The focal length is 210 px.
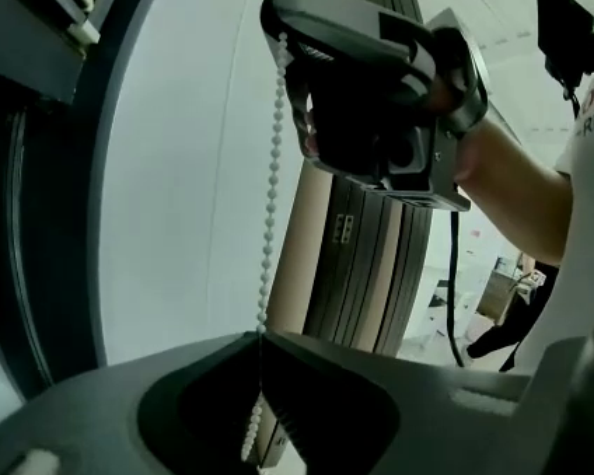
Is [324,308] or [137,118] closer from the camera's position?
[137,118]

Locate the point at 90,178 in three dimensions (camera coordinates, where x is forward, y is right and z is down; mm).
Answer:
(159, -222, -66)

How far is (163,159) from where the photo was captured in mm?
206

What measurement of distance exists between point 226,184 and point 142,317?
8.82 inches

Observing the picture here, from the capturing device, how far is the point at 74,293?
178mm

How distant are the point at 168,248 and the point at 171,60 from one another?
0.236 meters

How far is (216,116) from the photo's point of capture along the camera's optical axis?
219 mm

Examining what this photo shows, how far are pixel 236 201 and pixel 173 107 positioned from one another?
0.139m

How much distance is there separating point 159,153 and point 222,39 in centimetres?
16.5

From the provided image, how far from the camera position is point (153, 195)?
212 mm

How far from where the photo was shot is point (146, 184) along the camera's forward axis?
0.205m

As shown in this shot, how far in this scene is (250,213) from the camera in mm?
269

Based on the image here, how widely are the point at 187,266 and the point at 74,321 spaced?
7.48 inches

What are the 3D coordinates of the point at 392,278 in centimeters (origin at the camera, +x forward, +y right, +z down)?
(55.1, 25.6, 10.7)

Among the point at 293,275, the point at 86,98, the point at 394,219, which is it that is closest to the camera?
the point at 86,98

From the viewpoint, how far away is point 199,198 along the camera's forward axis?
23.6 cm

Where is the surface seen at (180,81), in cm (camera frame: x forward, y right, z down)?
(18.8, -12.9, -18.6)

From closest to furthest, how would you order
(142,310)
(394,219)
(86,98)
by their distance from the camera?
(86,98)
(142,310)
(394,219)

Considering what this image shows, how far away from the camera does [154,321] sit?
0.247 metres

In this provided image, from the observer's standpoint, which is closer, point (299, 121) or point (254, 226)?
point (299, 121)

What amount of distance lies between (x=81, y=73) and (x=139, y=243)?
0.220m

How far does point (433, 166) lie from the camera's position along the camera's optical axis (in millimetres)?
130

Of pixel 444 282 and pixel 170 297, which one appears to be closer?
pixel 170 297
